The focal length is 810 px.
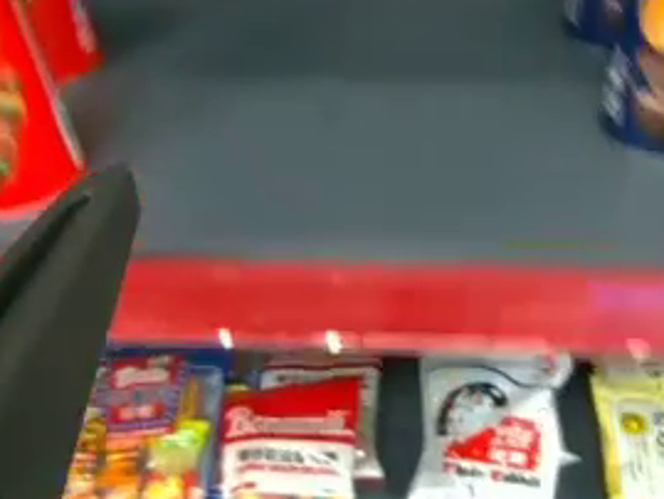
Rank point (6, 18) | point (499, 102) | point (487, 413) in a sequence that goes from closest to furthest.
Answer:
1. point (6, 18)
2. point (499, 102)
3. point (487, 413)

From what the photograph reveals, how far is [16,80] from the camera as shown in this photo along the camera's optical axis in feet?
1.212

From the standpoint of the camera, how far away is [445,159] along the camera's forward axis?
418 mm

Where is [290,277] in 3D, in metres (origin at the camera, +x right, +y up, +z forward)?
(-0.018, -0.013, 0.371)

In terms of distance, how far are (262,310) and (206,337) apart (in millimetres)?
34

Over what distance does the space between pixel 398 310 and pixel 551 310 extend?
69mm

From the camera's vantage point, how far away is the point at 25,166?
39.9 centimetres

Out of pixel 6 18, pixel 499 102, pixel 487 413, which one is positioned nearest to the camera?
pixel 6 18

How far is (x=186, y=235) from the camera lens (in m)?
0.393

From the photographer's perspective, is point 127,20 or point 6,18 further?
point 127,20

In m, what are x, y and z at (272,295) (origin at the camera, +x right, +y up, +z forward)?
(-0.027, -0.021, 0.378)

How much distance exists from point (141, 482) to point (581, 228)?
514mm

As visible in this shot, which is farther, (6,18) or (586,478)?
(586,478)

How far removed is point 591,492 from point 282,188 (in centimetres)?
47.2

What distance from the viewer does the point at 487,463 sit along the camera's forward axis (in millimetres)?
721

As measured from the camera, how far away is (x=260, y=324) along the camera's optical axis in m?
0.389

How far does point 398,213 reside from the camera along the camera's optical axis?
0.391 meters

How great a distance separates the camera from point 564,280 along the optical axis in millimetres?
355

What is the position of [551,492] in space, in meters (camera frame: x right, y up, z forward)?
(0.192, -0.212, 0.708)

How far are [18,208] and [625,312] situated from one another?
29.5cm

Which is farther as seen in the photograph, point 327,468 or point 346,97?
point 327,468

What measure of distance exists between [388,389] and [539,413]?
15.2 cm

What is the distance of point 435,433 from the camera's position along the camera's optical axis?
74.2 centimetres
